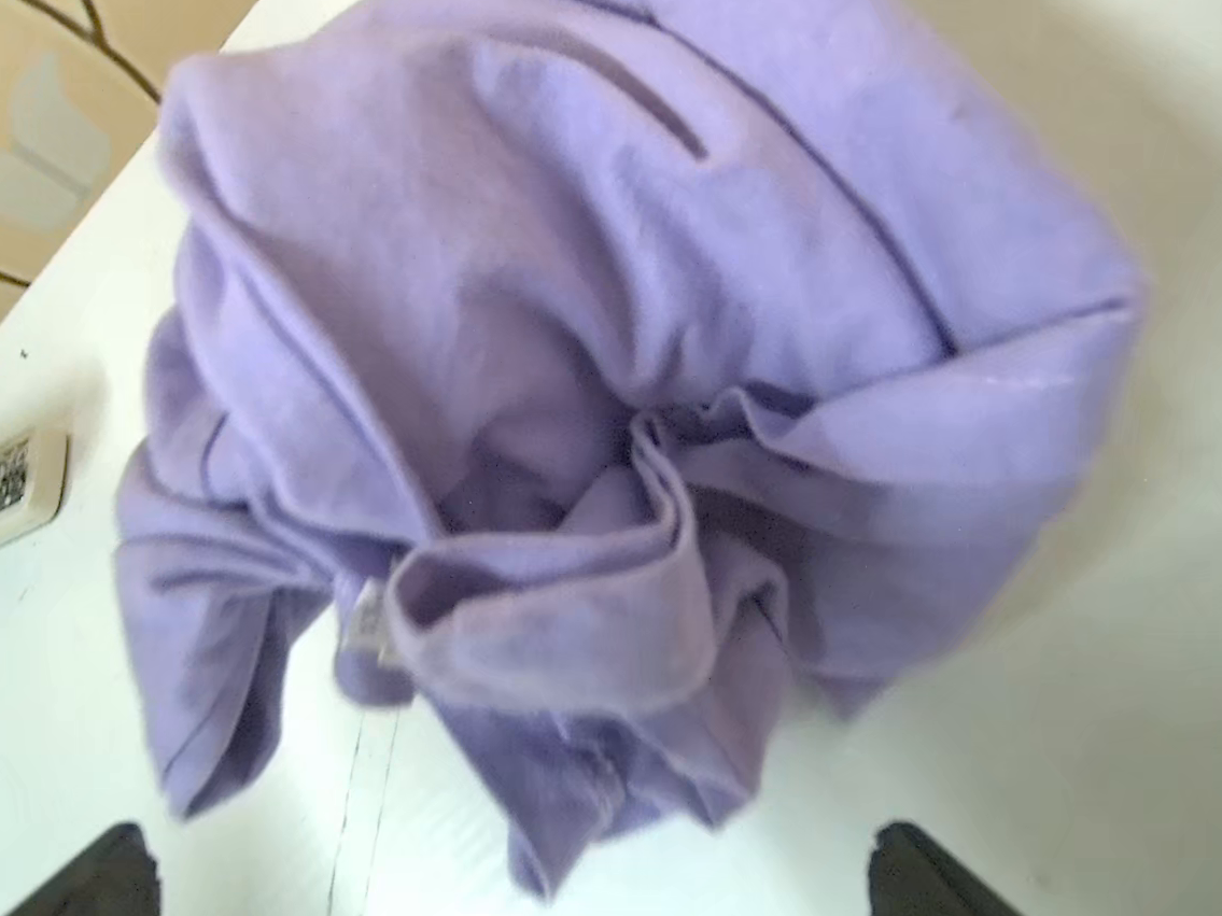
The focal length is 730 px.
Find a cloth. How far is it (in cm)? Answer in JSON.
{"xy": [635, 360], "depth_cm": 11.9}
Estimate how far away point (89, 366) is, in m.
0.315
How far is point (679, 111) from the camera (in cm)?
11.4
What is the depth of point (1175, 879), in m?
0.109
